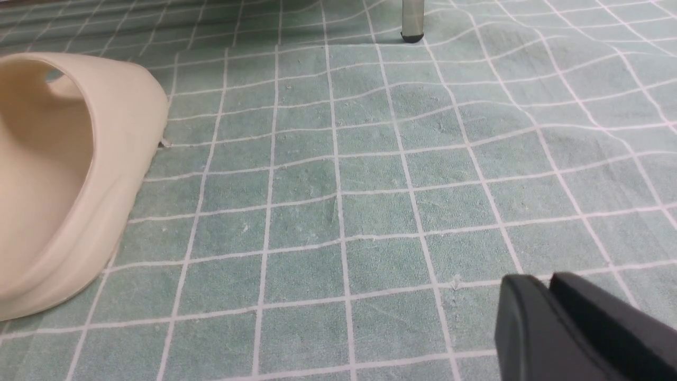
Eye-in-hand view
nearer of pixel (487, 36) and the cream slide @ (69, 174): cream slide @ (69, 174)
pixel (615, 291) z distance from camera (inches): 10.1
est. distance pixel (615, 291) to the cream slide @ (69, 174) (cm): 36.6
